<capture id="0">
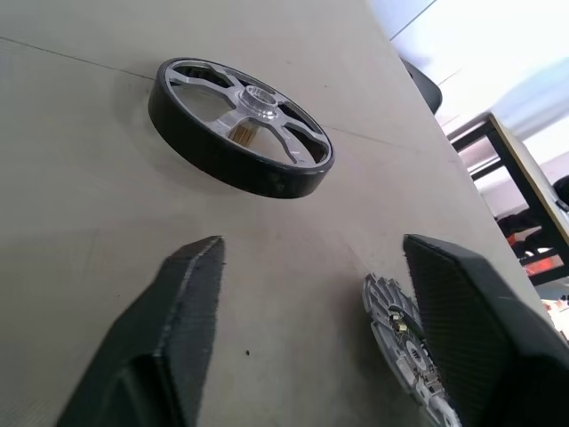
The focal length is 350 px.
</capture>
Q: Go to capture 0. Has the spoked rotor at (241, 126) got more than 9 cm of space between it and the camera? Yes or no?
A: yes
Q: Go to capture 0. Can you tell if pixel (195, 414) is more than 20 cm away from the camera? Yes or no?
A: no
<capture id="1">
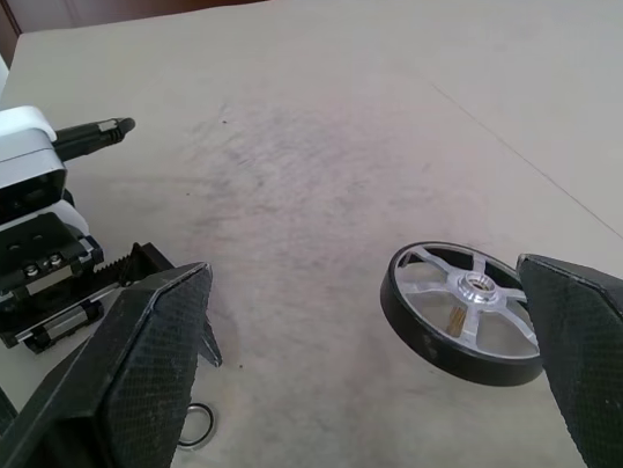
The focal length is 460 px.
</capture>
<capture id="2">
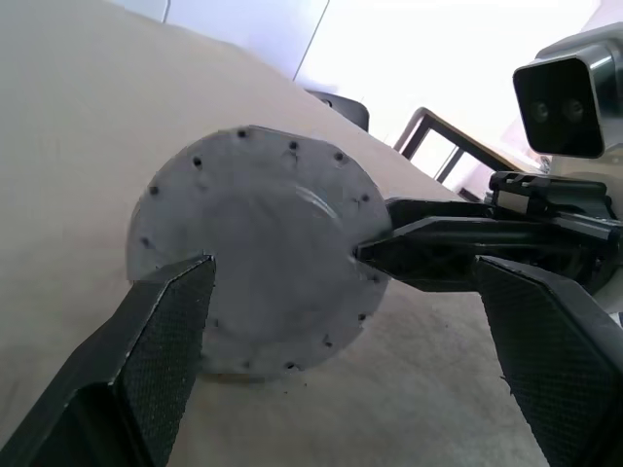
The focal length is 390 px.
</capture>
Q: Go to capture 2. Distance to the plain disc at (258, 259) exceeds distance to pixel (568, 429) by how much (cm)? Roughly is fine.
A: 7 cm
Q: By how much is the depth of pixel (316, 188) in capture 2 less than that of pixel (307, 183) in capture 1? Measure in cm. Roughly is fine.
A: 19 cm
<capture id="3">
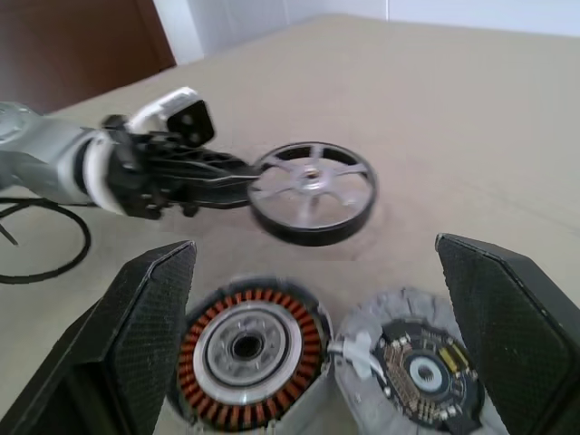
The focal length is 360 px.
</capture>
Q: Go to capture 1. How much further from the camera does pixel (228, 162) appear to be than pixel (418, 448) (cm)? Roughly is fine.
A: 16 cm
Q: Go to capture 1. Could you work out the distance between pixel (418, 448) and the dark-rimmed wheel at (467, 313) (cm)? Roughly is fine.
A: 6 cm
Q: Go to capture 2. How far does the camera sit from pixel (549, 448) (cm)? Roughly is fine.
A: 7 cm
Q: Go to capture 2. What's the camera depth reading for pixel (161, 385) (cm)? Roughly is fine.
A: 7 cm
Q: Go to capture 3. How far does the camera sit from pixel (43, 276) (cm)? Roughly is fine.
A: 28 cm
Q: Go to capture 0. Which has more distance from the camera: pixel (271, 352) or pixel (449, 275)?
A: pixel (271, 352)
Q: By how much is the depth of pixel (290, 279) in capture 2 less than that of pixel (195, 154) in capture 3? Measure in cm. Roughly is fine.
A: 9 cm
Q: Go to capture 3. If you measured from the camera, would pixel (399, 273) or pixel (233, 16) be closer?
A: pixel (399, 273)
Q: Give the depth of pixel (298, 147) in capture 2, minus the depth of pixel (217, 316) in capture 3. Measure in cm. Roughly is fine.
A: -6 cm
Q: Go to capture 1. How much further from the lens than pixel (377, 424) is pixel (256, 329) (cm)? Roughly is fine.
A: 4 cm
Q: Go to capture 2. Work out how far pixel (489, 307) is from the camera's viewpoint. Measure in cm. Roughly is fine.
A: 10 cm
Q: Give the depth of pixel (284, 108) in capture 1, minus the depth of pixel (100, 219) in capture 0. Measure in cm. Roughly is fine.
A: 29 cm
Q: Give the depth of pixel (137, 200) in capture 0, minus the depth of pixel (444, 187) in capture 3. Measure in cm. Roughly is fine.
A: -16 cm
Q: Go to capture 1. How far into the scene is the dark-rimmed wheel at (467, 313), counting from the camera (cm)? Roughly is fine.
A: 21 cm
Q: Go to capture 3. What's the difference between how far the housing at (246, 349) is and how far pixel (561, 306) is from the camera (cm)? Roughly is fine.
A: 11 cm
